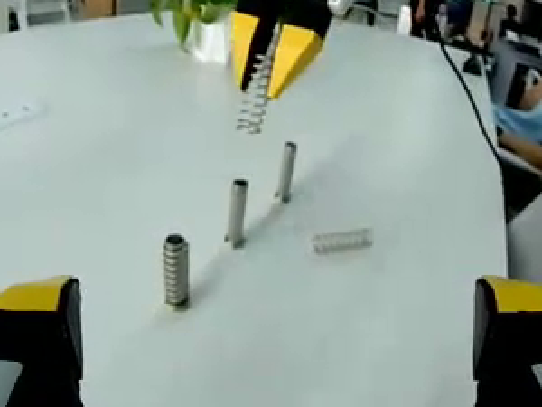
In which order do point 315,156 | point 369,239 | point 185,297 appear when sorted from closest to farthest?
point 185,297 < point 369,239 < point 315,156

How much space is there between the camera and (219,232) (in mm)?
319

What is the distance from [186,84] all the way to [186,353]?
0.503m

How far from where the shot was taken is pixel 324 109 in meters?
0.600

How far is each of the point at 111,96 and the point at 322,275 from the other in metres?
0.417

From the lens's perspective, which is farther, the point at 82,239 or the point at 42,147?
the point at 42,147

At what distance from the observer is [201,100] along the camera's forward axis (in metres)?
0.557

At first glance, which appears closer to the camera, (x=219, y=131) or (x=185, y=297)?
(x=185, y=297)

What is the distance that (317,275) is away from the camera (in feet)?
0.954

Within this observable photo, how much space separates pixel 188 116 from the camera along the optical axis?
50.1 cm

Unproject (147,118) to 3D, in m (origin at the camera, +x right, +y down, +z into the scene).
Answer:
(-0.164, -0.108, 0.478)

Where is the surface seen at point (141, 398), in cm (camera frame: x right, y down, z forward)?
(-7.0, 11.3, 18.6)

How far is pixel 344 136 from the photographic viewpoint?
518mm

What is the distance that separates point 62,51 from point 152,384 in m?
0.752

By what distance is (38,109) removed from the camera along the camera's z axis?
1.470 ft

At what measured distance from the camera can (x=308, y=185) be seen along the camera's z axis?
0.400 metres

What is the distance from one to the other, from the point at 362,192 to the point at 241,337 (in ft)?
0.731

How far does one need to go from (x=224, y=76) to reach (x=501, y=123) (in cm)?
93.5

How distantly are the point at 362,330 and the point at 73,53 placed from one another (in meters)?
0.767

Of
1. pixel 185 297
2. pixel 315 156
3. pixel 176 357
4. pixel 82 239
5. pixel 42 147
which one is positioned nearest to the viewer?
pixel 176 357

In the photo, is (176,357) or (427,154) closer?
(176,357)

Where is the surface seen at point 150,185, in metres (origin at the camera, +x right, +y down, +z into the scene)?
(-0.115, -0.015, 0.356)

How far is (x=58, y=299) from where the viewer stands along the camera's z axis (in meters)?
0.089
